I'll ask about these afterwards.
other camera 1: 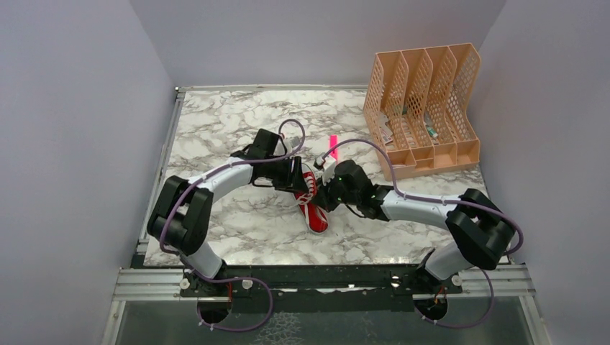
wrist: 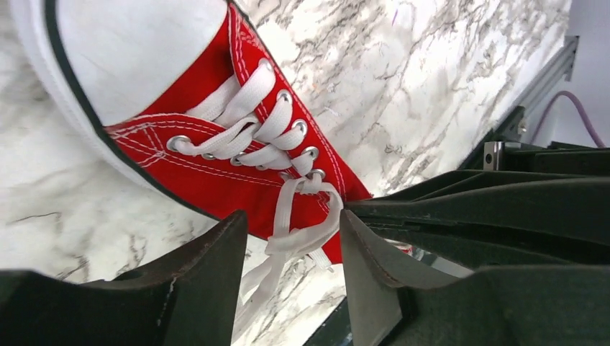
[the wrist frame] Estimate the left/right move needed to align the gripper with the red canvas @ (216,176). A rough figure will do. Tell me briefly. 4 centimetres left.
